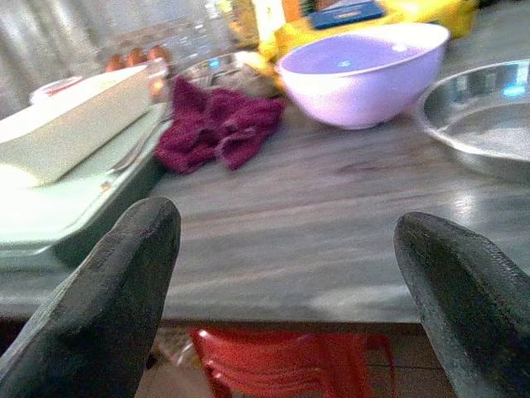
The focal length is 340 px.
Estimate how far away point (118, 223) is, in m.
0.080
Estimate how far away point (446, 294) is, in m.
0.074
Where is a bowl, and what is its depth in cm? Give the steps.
Location: (352, 80)
Opposite edges: (289, 95), (441, 60)
Size in the image = sqrt((441 - 289)^2 + (95 - 60)^2) = 156 px
Real size: about 11.6 cm
Depth = focal length * real size / size in the image = 340 * 11.6 / 156 = 25.3 cm
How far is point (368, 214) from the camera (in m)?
0.202
